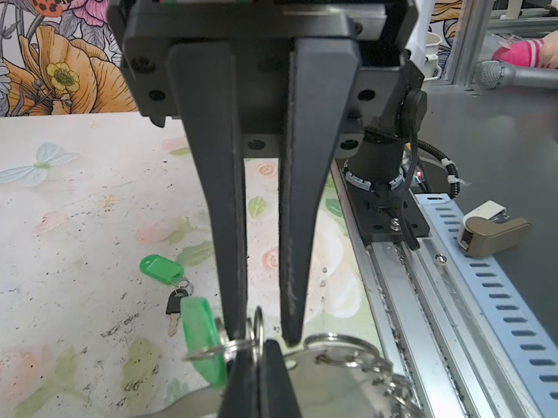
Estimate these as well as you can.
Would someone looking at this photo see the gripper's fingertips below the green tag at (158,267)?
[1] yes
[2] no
1
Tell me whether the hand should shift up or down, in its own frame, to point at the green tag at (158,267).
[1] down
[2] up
1
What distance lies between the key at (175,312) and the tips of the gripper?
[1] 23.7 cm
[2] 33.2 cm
1
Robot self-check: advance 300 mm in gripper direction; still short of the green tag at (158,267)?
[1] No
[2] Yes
1
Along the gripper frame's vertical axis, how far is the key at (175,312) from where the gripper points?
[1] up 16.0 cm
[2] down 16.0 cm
2
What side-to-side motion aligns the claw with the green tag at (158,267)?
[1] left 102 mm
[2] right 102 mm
1
